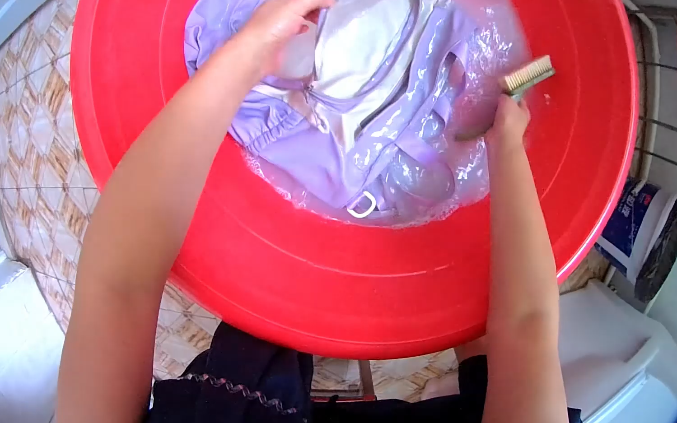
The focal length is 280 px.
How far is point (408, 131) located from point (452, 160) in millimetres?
91

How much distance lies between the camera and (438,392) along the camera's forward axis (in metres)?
0.608

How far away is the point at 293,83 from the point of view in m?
0.295

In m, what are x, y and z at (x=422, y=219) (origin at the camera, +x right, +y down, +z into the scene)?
(0.137, 0.014, 0.437)

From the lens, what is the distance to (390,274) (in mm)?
364

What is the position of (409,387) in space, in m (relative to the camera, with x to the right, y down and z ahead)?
(0.215, 0.517, 0.679)

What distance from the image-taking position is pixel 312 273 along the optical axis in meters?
0.337

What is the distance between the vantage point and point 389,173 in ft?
1.358

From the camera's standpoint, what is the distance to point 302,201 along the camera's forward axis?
419 mm

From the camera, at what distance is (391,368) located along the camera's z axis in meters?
0.626

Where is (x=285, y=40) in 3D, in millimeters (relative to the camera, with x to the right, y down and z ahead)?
(-46, -154, 213)

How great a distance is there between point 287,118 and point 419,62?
205mm

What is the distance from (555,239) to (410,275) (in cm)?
22.6

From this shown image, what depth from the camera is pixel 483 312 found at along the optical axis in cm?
30.5

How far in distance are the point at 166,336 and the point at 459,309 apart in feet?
2.191

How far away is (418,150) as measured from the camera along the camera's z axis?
0.399m

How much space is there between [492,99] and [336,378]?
0.717m
